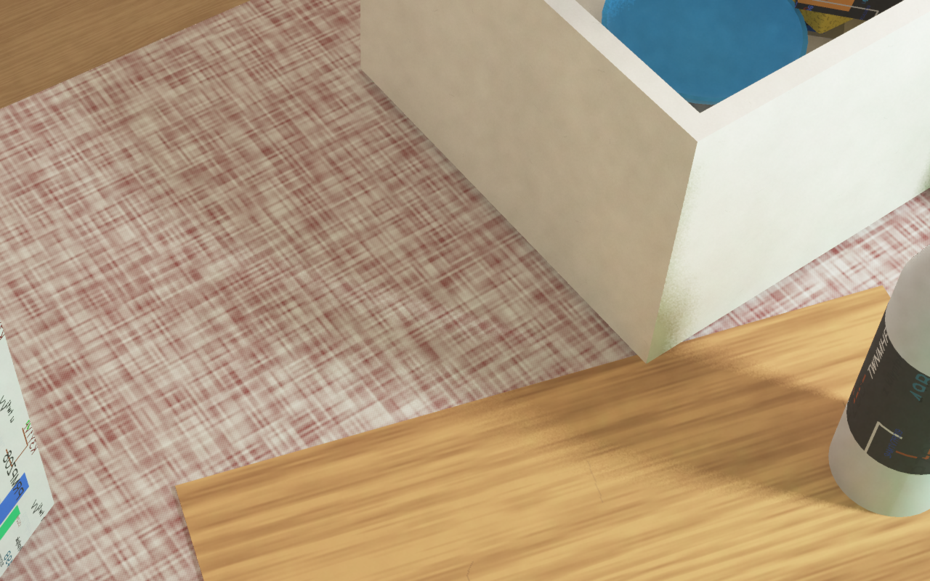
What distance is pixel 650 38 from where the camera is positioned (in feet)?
3.288

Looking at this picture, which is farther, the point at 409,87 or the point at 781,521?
the point at 409,87

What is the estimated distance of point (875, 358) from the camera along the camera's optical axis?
29.76 inches

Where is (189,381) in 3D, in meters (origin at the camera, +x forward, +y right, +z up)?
(0.847, -0.140, -0.046)

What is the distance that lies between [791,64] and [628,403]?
0.195m

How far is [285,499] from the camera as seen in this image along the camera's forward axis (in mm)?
806

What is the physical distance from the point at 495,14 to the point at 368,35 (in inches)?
5.94

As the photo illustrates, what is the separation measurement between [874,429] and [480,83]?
269 millimetres

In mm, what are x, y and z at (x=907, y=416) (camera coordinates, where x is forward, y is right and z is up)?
(753, 200, -57)

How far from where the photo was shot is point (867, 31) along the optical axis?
2.551 feet

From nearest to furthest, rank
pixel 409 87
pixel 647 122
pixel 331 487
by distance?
pixel 647 122 < pixel 331 487 < pixel 409 87

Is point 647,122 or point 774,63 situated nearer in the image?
point 647,122

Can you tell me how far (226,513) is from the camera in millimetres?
800

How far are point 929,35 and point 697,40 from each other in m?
0.216

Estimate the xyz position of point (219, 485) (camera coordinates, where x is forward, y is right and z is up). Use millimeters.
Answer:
(809, -119, -95)

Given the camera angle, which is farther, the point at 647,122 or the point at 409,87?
the point at 409,87

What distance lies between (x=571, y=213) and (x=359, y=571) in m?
0.214

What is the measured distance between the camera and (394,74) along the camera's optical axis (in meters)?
0.951

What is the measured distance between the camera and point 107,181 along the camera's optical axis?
92.5cm

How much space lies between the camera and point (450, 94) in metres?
0.906

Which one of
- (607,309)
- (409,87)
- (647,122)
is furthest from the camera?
(409,87)

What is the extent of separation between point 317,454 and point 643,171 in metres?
0.212

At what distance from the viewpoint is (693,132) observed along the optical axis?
2.405 ft
